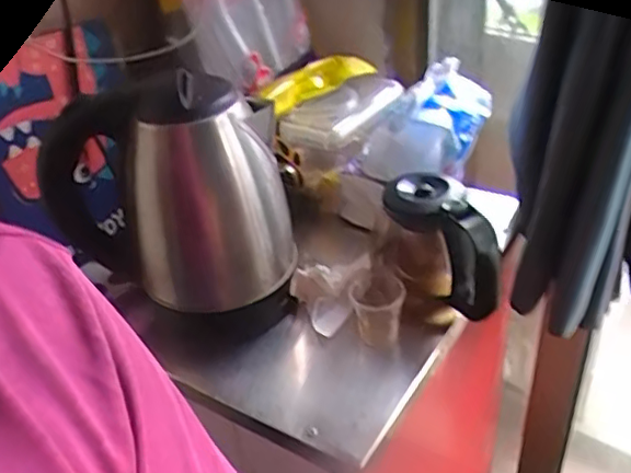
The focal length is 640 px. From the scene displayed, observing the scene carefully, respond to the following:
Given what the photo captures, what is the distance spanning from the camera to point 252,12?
78.7 cm

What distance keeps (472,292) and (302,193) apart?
311 mm

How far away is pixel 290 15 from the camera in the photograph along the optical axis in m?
0.825

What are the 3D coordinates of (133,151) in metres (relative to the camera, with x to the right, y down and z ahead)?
(-0.161, -0.075, 0.562)

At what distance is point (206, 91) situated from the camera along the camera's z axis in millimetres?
562

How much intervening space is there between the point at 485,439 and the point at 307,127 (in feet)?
2.718

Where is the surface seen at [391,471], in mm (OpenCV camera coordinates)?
(180, 556, 1503)

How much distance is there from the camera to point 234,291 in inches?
24.15

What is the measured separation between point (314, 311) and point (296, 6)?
1.415ft

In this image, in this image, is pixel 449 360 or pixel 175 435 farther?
pixel 449 360

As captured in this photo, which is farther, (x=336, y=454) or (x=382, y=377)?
(x=382, y=377)

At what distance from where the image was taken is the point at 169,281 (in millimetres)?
607

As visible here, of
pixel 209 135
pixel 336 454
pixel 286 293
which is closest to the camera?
pixel 336 454

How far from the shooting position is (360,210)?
30.70 inches

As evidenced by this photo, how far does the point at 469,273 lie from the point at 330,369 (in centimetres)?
16.1

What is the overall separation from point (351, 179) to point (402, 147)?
93mm

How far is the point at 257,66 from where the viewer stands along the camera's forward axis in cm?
76.0

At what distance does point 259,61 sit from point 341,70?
13.5 centimetres

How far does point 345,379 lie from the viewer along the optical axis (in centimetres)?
58.4

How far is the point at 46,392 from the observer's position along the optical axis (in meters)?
0.228

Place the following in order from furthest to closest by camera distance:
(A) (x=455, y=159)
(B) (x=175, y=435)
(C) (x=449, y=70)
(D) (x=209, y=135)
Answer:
(C) (x=449, y=70) > (A) (x=455, y=159) > (D) (x=209, y=135) > (B) (x=175, y=435)

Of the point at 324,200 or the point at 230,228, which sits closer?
the point at 230,228

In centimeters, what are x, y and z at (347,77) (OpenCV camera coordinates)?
(4.3, -21.2, 84.3)
